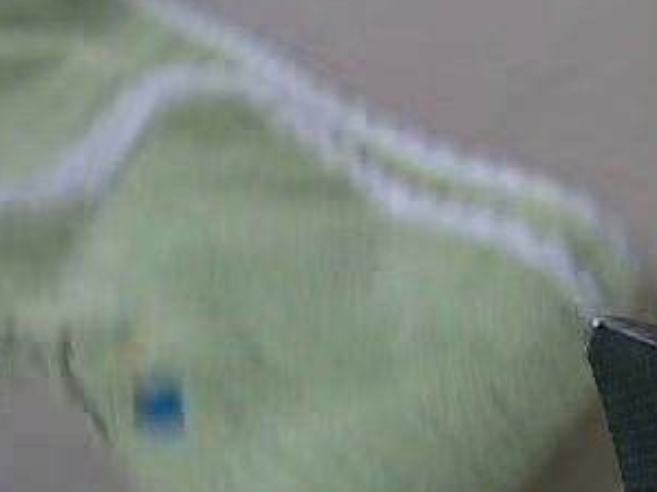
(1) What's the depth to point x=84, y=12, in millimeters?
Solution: Looks like 320 millimeters.
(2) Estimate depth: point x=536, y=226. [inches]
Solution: 9 inches, roughly.
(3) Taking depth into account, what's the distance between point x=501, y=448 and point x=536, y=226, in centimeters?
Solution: Roughly 7 centimeters.
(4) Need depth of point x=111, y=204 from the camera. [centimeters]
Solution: It's 25 centimeters away.
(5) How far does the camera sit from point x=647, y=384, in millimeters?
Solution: The camera is 94 millimeters from point x=647, y=384.
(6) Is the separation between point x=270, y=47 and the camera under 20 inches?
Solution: yes
